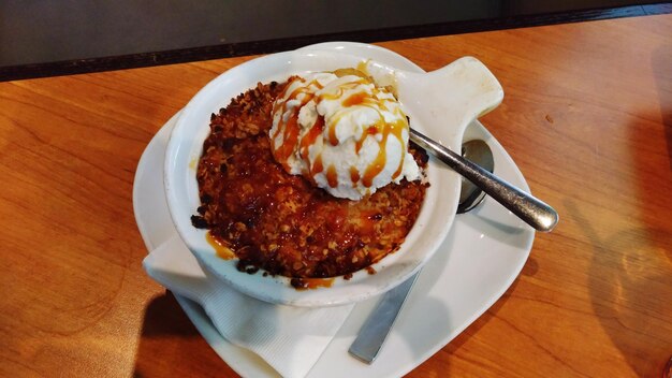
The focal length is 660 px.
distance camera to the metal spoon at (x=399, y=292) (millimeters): 362
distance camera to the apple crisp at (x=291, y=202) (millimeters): 344
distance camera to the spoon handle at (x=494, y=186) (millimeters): 369
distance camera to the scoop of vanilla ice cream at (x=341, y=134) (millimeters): 330
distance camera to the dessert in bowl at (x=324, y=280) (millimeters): 330
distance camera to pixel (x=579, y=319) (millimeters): 377
